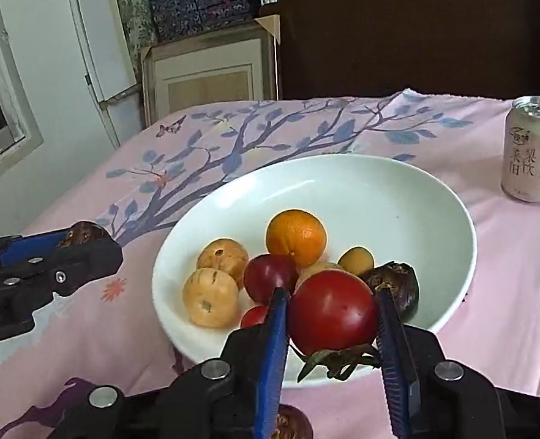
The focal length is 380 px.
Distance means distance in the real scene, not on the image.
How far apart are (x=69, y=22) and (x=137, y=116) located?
0.530 metres

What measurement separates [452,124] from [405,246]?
23.9cm

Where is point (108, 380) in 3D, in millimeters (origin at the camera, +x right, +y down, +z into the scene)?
(-133, 127, 263)

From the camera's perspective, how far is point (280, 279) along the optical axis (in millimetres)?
255

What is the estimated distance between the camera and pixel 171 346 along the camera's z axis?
0.277 meters

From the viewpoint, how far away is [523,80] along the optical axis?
2.704 feet

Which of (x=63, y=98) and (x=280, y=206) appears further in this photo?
(x=63, y=98)

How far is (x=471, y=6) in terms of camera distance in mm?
800

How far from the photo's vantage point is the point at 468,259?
0.229 metres

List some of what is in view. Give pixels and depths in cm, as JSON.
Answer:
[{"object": "red tomato", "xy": [332, 311], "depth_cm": 11.0}, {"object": "drink can", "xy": [534, 148], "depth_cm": 26.1}]

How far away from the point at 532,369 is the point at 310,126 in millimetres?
419

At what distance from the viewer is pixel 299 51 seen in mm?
1132

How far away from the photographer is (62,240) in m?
0.192

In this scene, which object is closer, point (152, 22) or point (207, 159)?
point (207, 159)

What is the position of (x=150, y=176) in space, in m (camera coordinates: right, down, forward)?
(-0.176, -0.060, 0.529)

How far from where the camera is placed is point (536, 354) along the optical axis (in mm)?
184

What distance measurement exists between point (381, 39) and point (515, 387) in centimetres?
104.2

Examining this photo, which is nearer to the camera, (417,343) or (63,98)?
(417,343)
